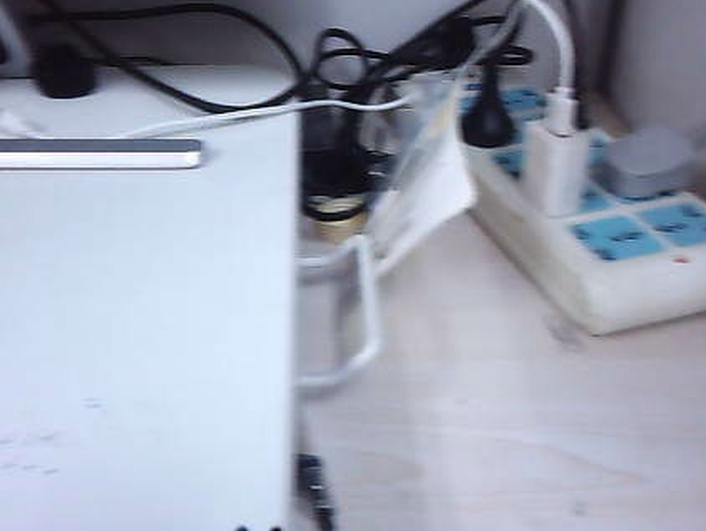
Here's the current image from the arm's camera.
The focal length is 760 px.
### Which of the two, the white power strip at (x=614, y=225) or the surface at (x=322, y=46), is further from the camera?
the surface at (x=322, y=46)

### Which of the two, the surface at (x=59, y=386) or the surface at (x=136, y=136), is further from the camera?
the surface at (x=136, y=136)

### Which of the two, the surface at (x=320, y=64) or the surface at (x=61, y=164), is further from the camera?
the surface at (x=320, y=64)

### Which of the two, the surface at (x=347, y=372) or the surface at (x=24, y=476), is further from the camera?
the surface at (x=347, y=372)

